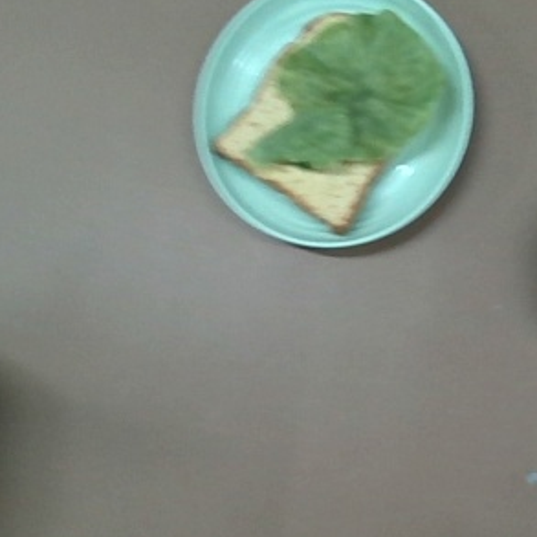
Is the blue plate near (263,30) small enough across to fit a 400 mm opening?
Yep.
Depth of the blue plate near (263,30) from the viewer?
Approx. 524 mm.
